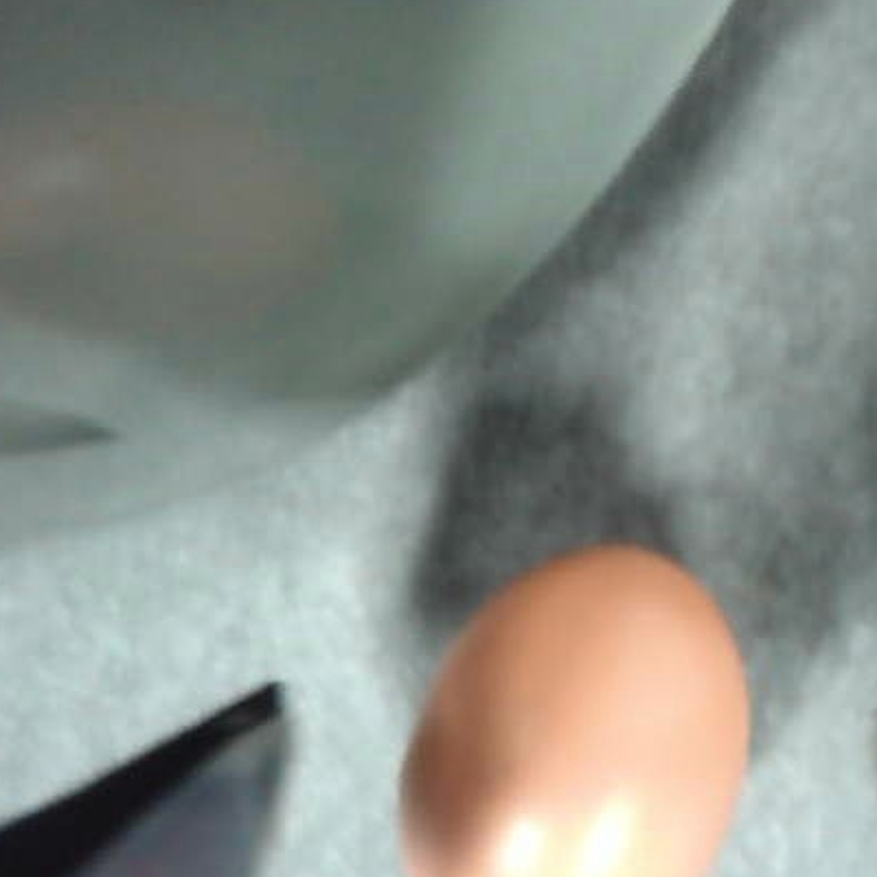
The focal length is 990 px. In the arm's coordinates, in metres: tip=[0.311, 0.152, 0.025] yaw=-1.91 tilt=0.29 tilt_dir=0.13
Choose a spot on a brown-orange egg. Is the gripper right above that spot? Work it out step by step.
Brown-orange egg: at (577, 761)
Spot straight below the gripper: (582, 703)
Gap right in the picture ≈ 0.002 m
Gap up in the picture ≈ -0.002 m
Picture right, in the arm's axes = (cos(yaw), sin(yaw)) = (cos(-1.91), sin(-1.91)) = (-0.333, -0.943)
Picture up, in the arm's axes = (-sin(yaw), cos(yaw)) = (0.943, -0.333)
Move = gap right × picture right + gap up × picture up = 0.002 × (-0.333, -0.943) + (-0.002) × (0.943, -0.333) = (-0.003, -0.001) m
New position = tip + move = (0.311, 0.152) + (-0.003, -0.001) = (0.308, 0.151) m
Distance to move = √((-0.003)² + (-0.001)²) = 0.003 m
Lined up (within 0.02 m)? 0.003 < 0.02, so yes
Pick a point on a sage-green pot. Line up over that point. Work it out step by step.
Sage-green pot: at (262, 187)
Spot straight below the gripper: (582, 703)
Gap right in the picture ≈ -0.008 m
Gap up in the picture ≈ 0.052 m
Picture right, in the arm's axes = (cos(yaw), sin(yaw)) = (cos(-1.91), sin(-1.91)) = (-0.333, -0.943)
Picture up, in the arm's axes = (-sin(yaw), cos(yaw)) = (0.943, -0.333)
Move = gap right × picture right + gap up × picture up = -0.008 × (-0.333, -0.943) + 0.052 × (0.943, -0.333) = (0.052, -0.010) m
New position = tip + move = (0.311, 0.152) + (0.052, -0.010) = (0.363, 0.142) m
Distance to move = √(0.052² + (-0.010)²) = 0.053 m
Lined up already (within 0.02 m)? 0.053 ≥ 0.02, so no
